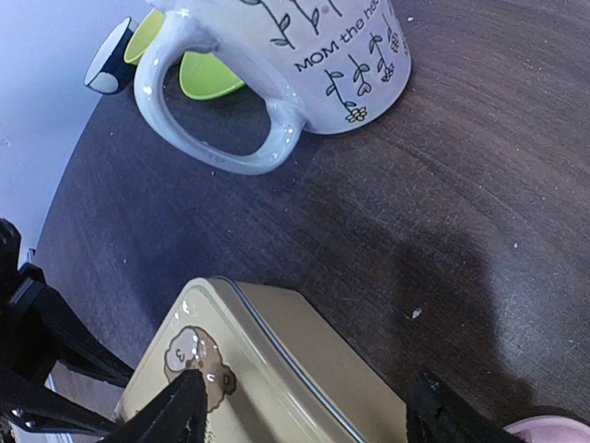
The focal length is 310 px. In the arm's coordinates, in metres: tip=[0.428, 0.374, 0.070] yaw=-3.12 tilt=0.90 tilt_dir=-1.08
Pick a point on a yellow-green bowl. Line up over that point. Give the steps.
Yellow-green bowl: pixel (206, 78)
Going straight down, the gripper lands at: (304, 387)
Error right in the image ≈ -0.109 m
Error up in the image ≈ 0.219 m
Image right, in the arm's axes = (cos(yaw), sin(yaw)) = (cos(-3.12), sin(-3.12)) = (-1.000, -0.022)
Image up, in the arm's axes = (-sin(yaw), cos(yaw)) = (0.022, -1.000)
Move = error right × image right + error up × image up = -0.109 × (-1.000, -0.022) + 0.219 × (0.022, -1.000) = (0.114, -0.217) m
Target = tip + move = (0.428, 0.374) + (0.114, -0.217) = (0.542, 0.157) m
Length of the move = √(0.114² + (-0.217)²) = 0.245 m
Lined up before the move (within 0.02 m)? 0.245 ≥ 0.02, so no
